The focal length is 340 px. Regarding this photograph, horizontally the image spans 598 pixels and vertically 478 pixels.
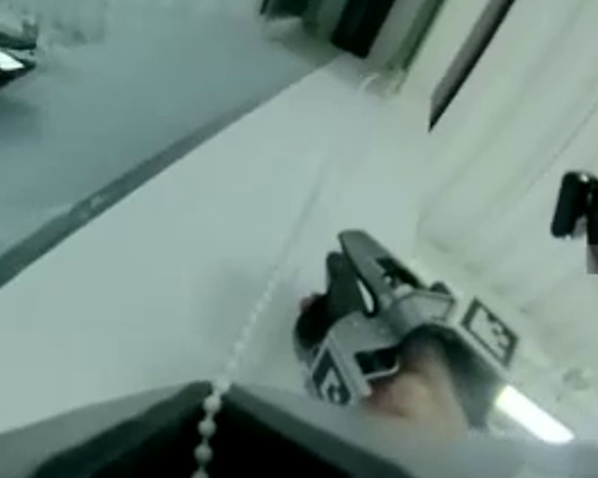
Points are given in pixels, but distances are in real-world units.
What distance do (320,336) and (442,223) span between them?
1669mm

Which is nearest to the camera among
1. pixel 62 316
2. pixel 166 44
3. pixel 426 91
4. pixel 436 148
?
pixel 62 316

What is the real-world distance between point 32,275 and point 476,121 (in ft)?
5.50

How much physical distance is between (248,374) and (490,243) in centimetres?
180.3

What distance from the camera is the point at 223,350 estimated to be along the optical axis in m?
0.29

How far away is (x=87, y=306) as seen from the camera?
245mm

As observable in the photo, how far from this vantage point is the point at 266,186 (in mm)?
450

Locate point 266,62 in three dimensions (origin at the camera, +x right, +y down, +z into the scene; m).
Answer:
(-0.060, -0.412, 0.742)

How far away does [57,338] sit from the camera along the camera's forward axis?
0.712ft

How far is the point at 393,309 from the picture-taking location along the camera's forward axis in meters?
0.26

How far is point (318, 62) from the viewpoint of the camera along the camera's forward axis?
2.961ft

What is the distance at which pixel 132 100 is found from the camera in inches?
17.44

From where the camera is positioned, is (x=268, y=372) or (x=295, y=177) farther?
(x=295, y=177)

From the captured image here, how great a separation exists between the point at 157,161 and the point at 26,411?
12.13 inches

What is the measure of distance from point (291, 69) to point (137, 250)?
0.65m

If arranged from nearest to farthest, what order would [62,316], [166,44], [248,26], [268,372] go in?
[62,316] < [268,372] < [166,44] < [248,26]

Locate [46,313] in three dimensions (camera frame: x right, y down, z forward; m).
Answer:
(-0.199, 0.066, 0.222)

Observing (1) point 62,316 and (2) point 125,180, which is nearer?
(1) point 62,316

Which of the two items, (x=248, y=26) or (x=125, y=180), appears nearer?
(x=125, y=180)

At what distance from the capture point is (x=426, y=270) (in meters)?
1.75

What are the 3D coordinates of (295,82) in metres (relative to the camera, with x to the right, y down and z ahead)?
(0.005, -0.347, 0.730)

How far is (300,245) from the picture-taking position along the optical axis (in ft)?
1.35

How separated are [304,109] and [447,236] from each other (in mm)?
1415
